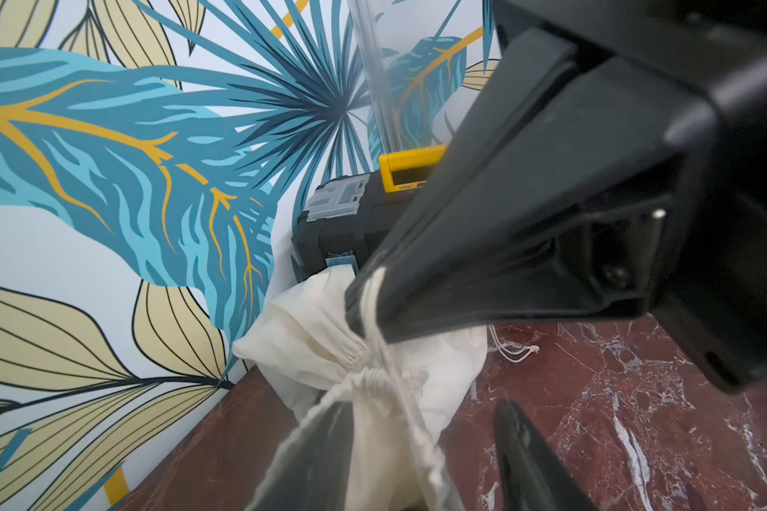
(1) fingertips—the drawstring at column 369, row 295 distance?
Solution: 0.042 m
